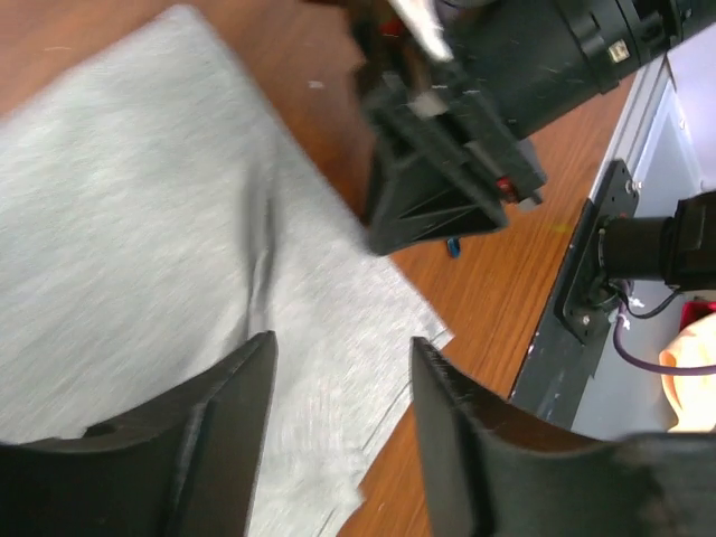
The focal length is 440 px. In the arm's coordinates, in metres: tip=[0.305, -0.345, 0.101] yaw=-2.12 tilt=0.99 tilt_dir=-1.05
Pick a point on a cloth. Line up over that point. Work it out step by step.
Cloth: pixel (172, 229)
Spot straight below the gripper: (244, 318)
Error right in the picture ≈ -0.034 m
Error up in the picture ≈ 0.042 m
Picture right, in the arm's axes = (cos(yaw), sin(yaw)) = (cos(-2.12), sin(-2.12)) = (-0.522, -0.853)
Picture up, in the arm's axes = (-sin(yaw), cos(yaw)) = (0.853, -0.522)
Move = error right × picture right + error up × picture up = -0.034 × (-0.522, -0.853) + 0.042 × (0.853, -0.522) = (0.054, 0.007) m
Target = tip + move = (0.305, -0.345) + (0.054, 0.007) = (0.359, -0.338) m
Distance to move = √(0.054² + 0.007²) = 0.054 m
Lined up to begin with (within 0.02 m)? 0.054 ≥ 0.02, so no
